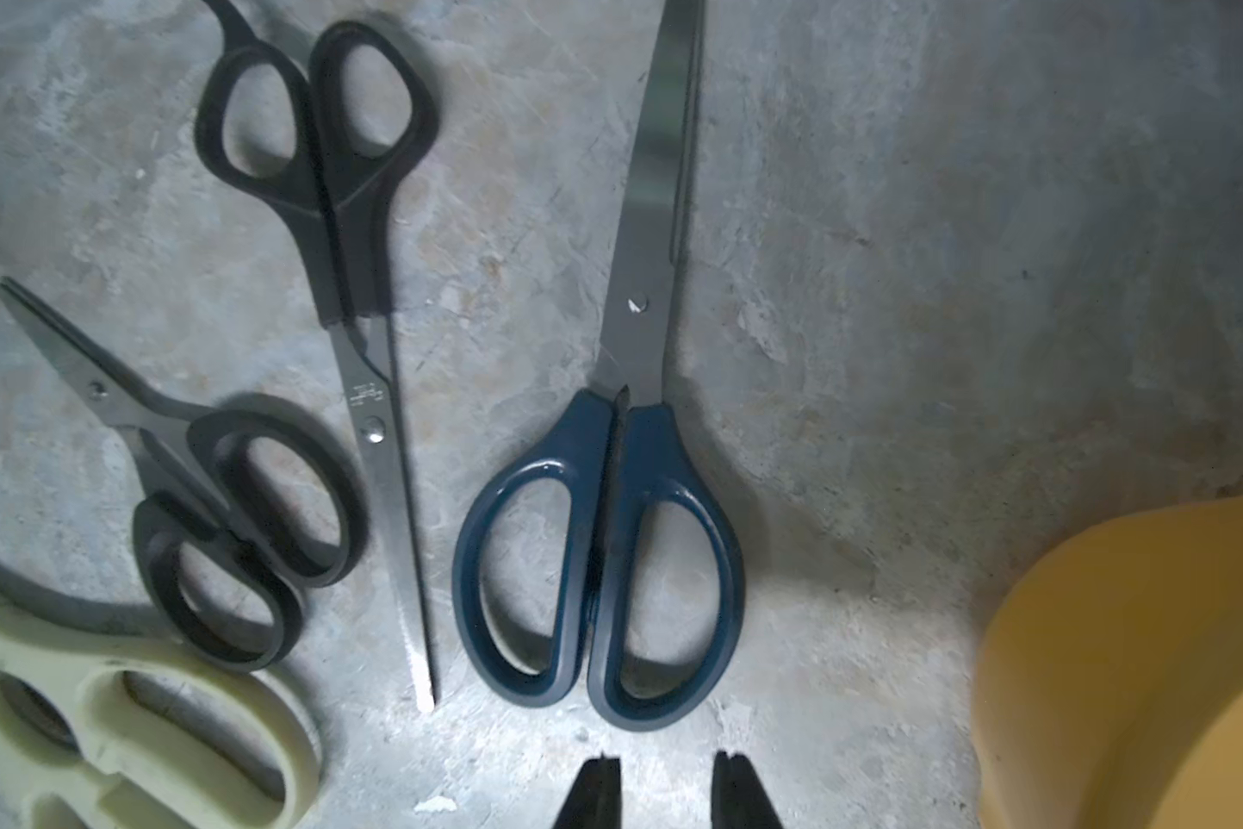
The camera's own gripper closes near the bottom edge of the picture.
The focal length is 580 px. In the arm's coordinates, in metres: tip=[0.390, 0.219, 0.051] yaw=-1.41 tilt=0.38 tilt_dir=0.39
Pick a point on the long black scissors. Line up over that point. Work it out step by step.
Long black scissors: pixel (332, 189)
Where the gripper would land: (676, 655)
Offset right in the image ~ -0.082 m
Offset up in the image ~ 0.105 m
Image right, in the arm's axes = (cos(yaw), sin(yaw)) = (cos(-1.41), sin(-1.41)) = (0.160, -0.987)
Image up, in the arm's axes = (-sin(yaw), cos(yaw)) = (0.987, 0.160)
Move = offset right * image right + offset up * image up = -0.082 * (0.160, -0.987) + 0.105 * (0.987, 0.160) = (0.091, 0.098) m
Goal = tip + move = (0.390, 0.219) + (0.091, 0.098) = (0.481, 0.317) m
Distance to move = sqrt(0.091**2 + 0.098**2) = 0.134 m
Already lined up (within 0.02 m)? 0.134 >= 0.02, so no
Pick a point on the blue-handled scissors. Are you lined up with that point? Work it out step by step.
Blue-handled scissors: pixel (649, 476)
Where the gripper would land: (676, 655)
Offset right in the image ~ -0.006 m
Offset up in the image ~ 0.043 m
Image right, in the arm's axes = (cos(yaw), sin(yaw)) = (cos(-1.41), sin(-1.41)) = (0.160, -0.987)
Image up, in the arm's axes = (-sin(yaw), cos(yaw)) = (0.987, 0.160)
Move = offset right * image right + offset up * image up = -0.006 * (0.160, -0.987) + 0.043 * (0.987, 0.160) = (0.041, 0.013) m
Goal = tip + move = (0.390, 0.219) + (0.041, 0.013) = (0.431, 0.232) m
Distance to move = sqrt(0.041**2 + 0.013**2) = 0.043 m
Lined up (within 0.02 m)? 0.043 >= 0.02, so no
